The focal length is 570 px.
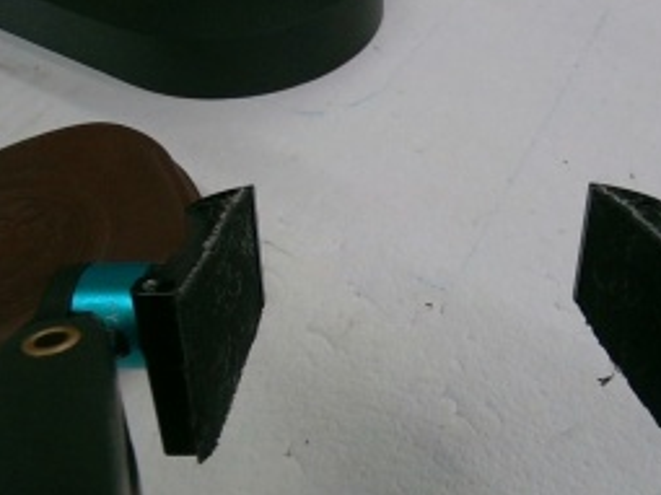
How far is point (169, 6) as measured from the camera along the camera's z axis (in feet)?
0.996

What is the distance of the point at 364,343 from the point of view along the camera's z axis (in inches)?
6.79

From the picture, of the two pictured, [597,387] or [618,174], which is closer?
[597,387]

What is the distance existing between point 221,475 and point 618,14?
0.945 ft

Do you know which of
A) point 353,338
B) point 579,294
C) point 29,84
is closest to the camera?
point 579,294

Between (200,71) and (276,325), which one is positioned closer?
(276,325)

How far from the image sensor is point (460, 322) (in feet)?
0.574

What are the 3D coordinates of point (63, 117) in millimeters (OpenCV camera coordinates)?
(-113, -55, 249)

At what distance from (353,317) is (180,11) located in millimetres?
207

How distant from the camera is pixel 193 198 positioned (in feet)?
0.597

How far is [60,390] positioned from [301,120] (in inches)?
7.51

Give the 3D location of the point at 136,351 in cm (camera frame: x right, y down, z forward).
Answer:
(-2.7, 1.5, 8.2)

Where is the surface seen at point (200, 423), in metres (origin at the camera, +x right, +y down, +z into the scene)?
(-0.018, 0.024, 0.079)

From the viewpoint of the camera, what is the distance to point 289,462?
0.497 ft

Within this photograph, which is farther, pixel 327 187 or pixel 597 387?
pixel 327 187

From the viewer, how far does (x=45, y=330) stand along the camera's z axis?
0.241 feet

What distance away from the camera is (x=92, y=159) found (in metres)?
0.189

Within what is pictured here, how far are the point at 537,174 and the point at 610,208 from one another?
12.4 cm

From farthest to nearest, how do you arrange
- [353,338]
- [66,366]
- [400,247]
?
[400,247], [353,338], [66,366]

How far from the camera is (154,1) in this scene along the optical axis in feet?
1.007

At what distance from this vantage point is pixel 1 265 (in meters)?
0.163

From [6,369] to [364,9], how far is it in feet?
0.755

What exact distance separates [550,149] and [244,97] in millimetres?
132
